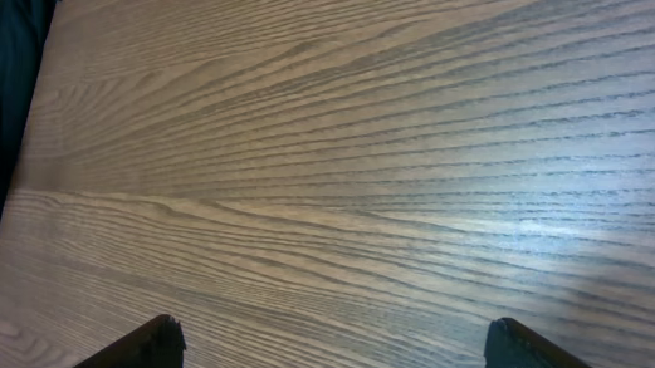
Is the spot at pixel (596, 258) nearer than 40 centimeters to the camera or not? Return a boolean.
True
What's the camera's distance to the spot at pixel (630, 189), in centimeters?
Approx. 18.4 centimeters
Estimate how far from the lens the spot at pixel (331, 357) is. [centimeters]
Approx. 25.4 centimeters
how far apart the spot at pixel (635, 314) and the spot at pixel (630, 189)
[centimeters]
Approx. 5.6 centimeters
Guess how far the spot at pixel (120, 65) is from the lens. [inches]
Approx. 16.8 inches
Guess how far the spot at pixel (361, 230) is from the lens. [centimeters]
Approx. 25.4 centimeters
